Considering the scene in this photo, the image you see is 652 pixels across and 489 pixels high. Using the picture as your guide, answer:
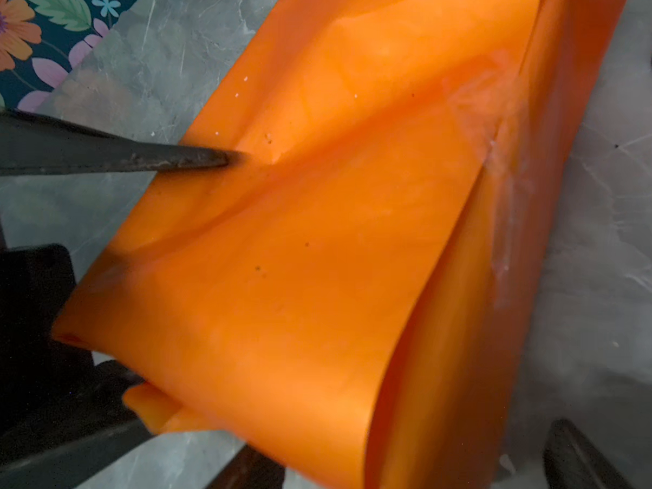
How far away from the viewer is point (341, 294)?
2.92 inches

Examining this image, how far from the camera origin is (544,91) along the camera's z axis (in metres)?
0.086

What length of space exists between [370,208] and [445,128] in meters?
0.027

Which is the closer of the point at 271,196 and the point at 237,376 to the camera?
the point at 237,376

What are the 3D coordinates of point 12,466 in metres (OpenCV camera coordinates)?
(-0.082, 0.056, 0.125)

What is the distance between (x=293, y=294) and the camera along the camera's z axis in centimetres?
8.1

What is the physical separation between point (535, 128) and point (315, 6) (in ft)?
0.312

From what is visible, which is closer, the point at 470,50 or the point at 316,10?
the point at 470,50

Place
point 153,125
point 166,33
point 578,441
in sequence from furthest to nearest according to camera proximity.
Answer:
point 166,33, point 153,125, point 578,441

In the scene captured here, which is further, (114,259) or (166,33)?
(166,33)

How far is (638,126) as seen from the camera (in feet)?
0.426

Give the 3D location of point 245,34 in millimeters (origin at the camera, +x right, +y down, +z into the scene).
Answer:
(-72, -188, 369)

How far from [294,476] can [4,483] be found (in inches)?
3.28

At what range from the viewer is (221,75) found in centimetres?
35.5

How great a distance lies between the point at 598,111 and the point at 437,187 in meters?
0.130

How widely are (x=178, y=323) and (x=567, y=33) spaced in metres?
0.129

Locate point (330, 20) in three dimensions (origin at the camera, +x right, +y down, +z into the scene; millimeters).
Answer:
(2, -72, 125)

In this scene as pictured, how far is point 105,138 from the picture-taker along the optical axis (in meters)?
0.121

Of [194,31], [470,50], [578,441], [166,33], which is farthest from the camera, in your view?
[166,33]

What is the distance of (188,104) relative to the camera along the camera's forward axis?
0.359 metres

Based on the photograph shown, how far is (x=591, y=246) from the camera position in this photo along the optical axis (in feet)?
0.403

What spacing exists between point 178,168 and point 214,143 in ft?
0.074

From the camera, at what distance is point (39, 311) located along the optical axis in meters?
0.162
